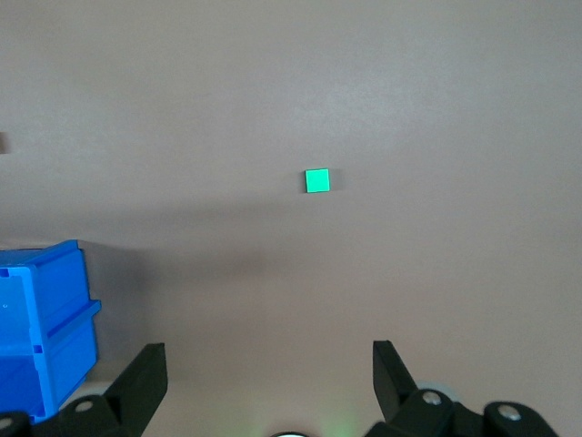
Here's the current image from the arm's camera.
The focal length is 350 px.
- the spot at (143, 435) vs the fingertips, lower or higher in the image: lower
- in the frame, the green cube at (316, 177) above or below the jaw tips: above
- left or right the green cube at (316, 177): right
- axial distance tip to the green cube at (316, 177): 41.2 centimetres
